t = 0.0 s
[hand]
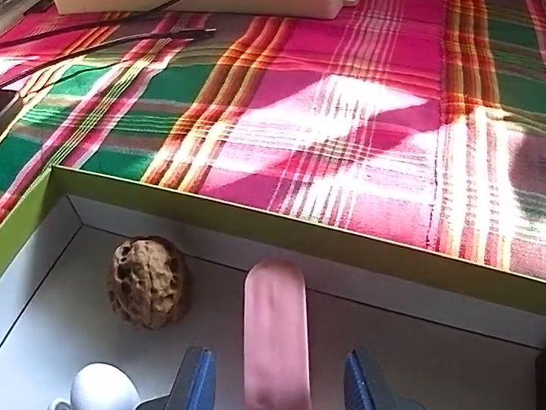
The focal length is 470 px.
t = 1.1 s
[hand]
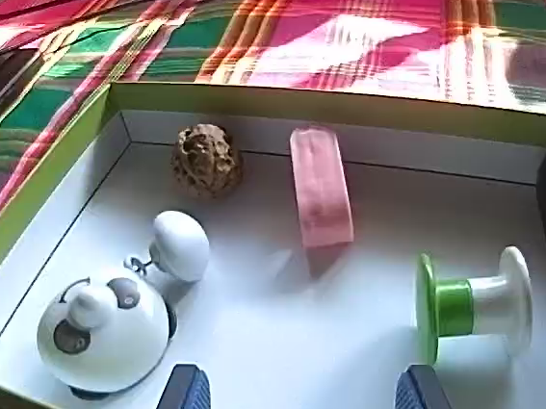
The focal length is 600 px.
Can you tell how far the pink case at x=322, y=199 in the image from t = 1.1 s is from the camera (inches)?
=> Its depth is about 7.9 inches.
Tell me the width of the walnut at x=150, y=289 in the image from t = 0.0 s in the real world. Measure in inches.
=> The walnut at x=150, y=289 in the image from t = 0.0 s: about 1.0 inches.
